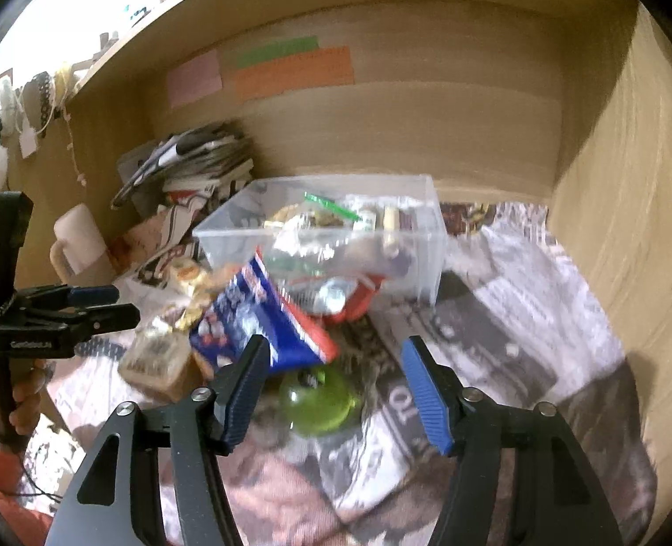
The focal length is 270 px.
In terms of distance to the camera, between pixel x=423, y=368 and pixel x=309, y=261 the larger belongs to pixel x=309, y=261.
The depth gap between pixel x=196, y=437 and the farther pixel x=439, y=496 is 5.1 cm.
The depth at pixel x=377, y=472 is 12.4 cm.
Pixel x=475, y=75 has a depth from the camera of 26.0 cm.
The distance between the lens and pixel x=355, y=295 is 18.3 cm.
